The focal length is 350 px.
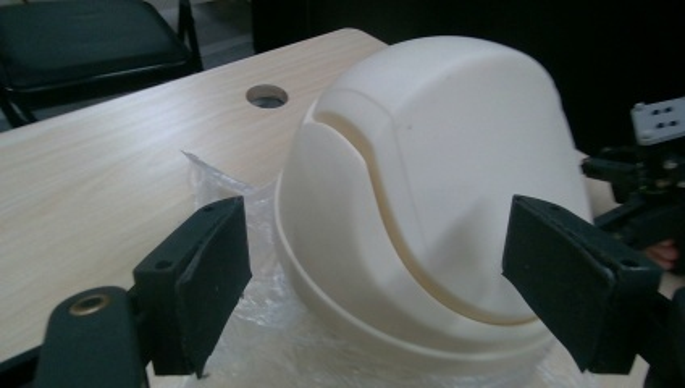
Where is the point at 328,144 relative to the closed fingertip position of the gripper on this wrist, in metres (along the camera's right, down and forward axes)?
(-0.014, -0.024, 0.003)

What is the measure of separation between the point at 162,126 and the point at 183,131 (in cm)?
2.2

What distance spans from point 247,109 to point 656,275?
38.9cm

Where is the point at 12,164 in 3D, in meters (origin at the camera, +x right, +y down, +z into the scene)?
(-0.283, -0.026, 0.299)

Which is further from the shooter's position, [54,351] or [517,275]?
[517,275]

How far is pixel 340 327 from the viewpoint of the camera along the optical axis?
0.119 metres

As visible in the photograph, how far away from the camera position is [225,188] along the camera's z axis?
0.306 m

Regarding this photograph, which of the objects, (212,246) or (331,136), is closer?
(212,246)

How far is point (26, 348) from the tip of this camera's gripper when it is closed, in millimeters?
241

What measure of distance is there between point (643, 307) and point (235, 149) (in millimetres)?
338

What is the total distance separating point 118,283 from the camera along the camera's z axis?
246mm

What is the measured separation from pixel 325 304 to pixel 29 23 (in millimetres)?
1101

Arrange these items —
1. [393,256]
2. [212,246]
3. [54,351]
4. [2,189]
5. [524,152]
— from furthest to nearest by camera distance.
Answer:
[2,189], [524,152], [393,256], [212,246], [54,351]

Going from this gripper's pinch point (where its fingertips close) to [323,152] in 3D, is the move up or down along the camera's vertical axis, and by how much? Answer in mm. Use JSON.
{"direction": "up", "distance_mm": 21}

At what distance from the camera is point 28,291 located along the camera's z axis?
234 mm

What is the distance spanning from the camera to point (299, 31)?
3.972 ft

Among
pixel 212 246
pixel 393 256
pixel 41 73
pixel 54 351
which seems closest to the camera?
pixel 54 351

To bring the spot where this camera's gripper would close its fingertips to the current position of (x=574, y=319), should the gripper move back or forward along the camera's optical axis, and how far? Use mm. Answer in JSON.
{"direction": "back", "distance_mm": 43}

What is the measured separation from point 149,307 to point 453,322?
0.277 feet

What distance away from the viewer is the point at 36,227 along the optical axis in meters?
0.265

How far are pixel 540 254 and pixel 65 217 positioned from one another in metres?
0.327

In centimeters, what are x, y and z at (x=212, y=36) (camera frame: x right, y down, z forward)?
(-55.5, -67.2, 148.4)

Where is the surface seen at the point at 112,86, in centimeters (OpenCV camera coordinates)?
(-53.5, -25.0, 80.8)

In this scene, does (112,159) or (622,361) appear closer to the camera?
(622,361)

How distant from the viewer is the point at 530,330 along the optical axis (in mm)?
103

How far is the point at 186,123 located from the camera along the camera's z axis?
36.5 centimetres

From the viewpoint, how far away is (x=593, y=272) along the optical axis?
0.066 metres
